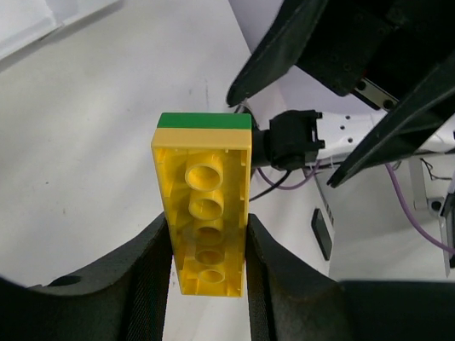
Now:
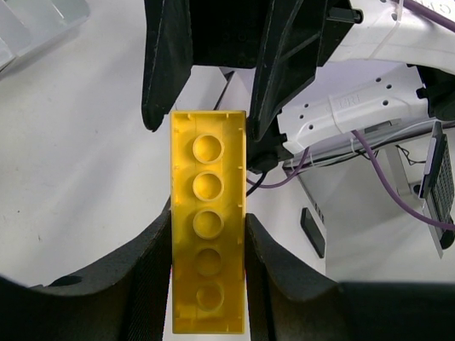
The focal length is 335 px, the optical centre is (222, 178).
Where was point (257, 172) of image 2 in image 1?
[282, 170]
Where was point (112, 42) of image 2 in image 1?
[152, 18]
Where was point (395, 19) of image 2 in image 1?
out of view
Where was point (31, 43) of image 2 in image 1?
[77, 13]
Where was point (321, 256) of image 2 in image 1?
[327, 258]
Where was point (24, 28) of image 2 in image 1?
out of view
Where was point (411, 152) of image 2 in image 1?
[434, 167]
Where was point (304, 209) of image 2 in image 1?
[316, 210]
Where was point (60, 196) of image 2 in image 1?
[88, 172]
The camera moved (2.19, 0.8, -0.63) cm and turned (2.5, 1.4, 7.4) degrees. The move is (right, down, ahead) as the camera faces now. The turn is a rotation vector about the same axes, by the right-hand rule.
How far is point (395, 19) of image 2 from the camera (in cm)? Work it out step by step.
In image 1: out of view, so can't triangulate
Estimated depth ≈ 30.3 cm
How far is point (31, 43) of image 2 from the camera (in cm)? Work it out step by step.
In image 1: (77, 13)
Lens distortion: small
Corrected for the turn = (77, 13) rotated by (-2.5, -1.4, -7.4) degrees = (51, 49)
Disparity in x = 51 - 31 = 20 px
Pixels from centre = 51 - 222 = -171 px
Depth = (focal length · move right - pixels from centre · move ahead) / disparity = (335 · 2.19 - (-171) · (-0.63)) / 20 = (733.65 - 107.73) / 20 = 625.92 / 20 = 31.3 cm
